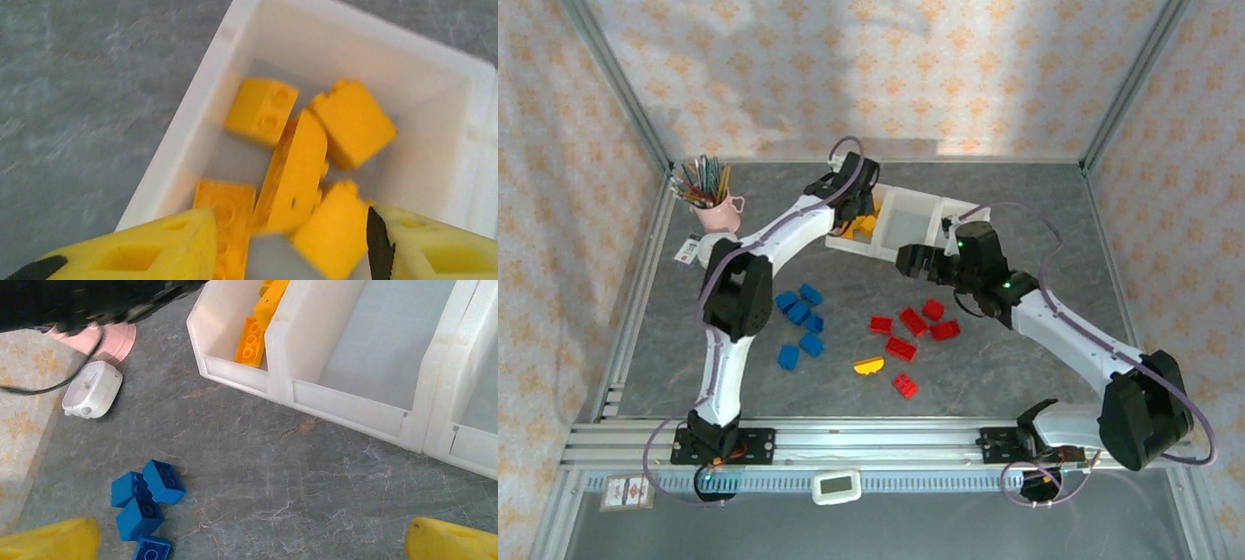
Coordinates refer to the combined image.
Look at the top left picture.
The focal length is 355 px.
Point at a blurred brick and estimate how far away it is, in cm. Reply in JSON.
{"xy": [331, 241], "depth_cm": 17.0}
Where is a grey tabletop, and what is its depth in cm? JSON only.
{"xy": [90, 12], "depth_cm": 22.4}
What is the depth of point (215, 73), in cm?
14.2
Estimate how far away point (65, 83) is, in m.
0.21
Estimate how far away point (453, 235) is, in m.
0.07
